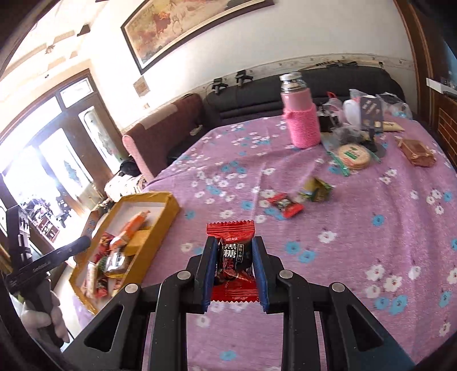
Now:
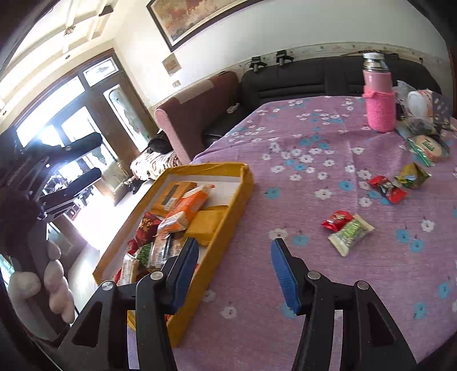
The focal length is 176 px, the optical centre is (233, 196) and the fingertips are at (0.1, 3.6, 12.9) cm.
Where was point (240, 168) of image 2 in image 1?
[166, 197]
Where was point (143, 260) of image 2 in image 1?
[102, 267]
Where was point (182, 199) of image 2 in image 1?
[128, 221]
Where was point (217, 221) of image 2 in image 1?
[144, 238]
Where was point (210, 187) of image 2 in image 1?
[146, 212]
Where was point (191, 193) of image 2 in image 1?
[134, 217]
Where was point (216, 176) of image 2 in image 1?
[154, 202]
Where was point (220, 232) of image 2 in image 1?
[144, 246]
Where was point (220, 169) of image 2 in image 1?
[156, 197]
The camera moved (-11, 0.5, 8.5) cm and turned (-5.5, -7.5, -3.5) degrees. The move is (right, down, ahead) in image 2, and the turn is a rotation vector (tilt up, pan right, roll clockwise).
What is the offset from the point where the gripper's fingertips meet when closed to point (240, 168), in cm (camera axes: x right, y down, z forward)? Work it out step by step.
Same point in image 1: (166, 197)
Lens distortion: small
Corrected for the turn = (166, 197) rotated by (5.5, 7.5, 3.5) degrees = (192, 177)
Shift in x = 192 - 240 = -48 px
Pixels from centre = 192 - 233 = -41 px
Depth = (focal length * move right - pixels from centre * move ahead) / shift = (176 * (-11) - (-41) * 8.5) / (-48) = (-1936 - (-348.5)) / (-48) = -1587.5 / (-48) = 33.1 cm
Right of the camera = (x - centre x) * depth / focal length = (240 - 233) * 33.1 / 176 = 1.3 cm
Down from the camera = (y - centre y) * depth / focal length = (168 - 196) * 33.1 / 176 = -5.3 cm
From the fingertips = (right, down, depth) - fingertips = (1.3, -5.3, 33.1) - (0.1, 3.6, 12.9) = (1.2, -8.9, 20.2) cm
Is that point where the fingertips would close? no
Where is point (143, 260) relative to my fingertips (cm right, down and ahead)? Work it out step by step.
Same point in image 1: (102, 267)
Lens distortion: too large to triangulate
Depth by eye ~ 24.9 cm
Right of the camera ~ -14.7 cm
Down from the camera ~ 10.6 cm
From the fingertips = (right, down, depth) - fingertips = (-14.7, 10.6, 24.9) - (0.1, 3.6, 12.9) = (-14.8, 7.0, 12.0) cm
Is that point where the fingertips would close? no
